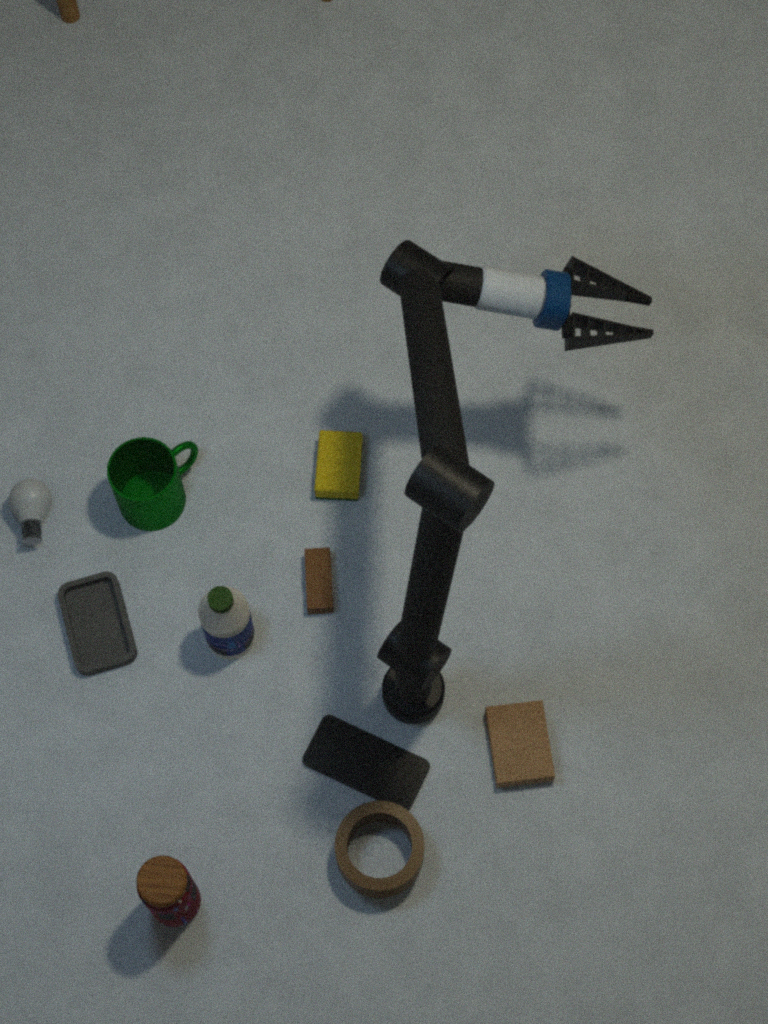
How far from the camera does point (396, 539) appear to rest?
2.147 meters

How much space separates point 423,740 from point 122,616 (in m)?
0.405

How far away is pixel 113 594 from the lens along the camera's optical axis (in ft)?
6.945

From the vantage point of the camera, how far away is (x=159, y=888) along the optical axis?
1842 mm

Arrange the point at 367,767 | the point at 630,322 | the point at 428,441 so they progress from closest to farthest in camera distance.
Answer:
the point at 428,441
the point at 367,767
the point at 630,322

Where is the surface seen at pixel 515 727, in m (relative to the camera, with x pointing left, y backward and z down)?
(-0.159, -2.024, 0.260)

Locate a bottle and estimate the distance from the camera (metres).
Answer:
(226, 622), 1.986 metres

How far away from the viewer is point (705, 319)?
2.269 metres

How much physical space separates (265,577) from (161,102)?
0.751 meters

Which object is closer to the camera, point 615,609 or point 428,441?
point 428,441

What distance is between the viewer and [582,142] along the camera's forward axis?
7.818ft

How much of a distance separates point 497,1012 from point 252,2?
147.9cm

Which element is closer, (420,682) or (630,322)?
(420,682)

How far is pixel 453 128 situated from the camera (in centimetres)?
239.4

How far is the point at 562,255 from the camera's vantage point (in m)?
2.310

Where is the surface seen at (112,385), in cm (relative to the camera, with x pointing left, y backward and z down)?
(36.2, -223.6, -16.9)

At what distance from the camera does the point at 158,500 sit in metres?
2.076

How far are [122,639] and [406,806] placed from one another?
0.412 meters

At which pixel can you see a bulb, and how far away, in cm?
(30, 508), 211.7 cm
